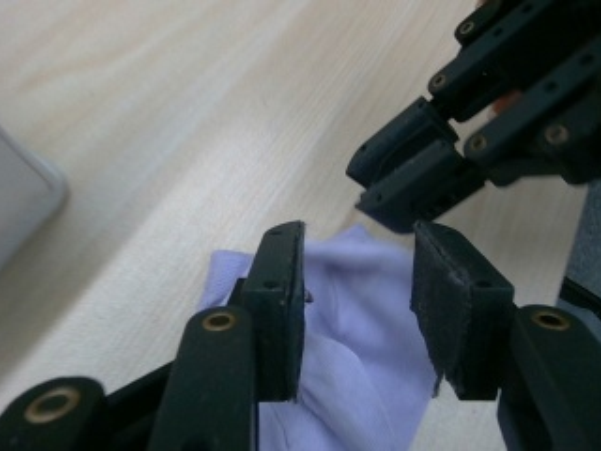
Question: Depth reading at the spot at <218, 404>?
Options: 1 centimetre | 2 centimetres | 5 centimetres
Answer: 5 centimetres

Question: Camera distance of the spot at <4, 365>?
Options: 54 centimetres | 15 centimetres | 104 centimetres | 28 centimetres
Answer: 15 centimetres

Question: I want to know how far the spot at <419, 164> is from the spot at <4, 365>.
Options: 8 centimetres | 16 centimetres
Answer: 16 centimetres

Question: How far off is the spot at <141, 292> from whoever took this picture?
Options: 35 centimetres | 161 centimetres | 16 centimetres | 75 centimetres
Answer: 16 centimetres

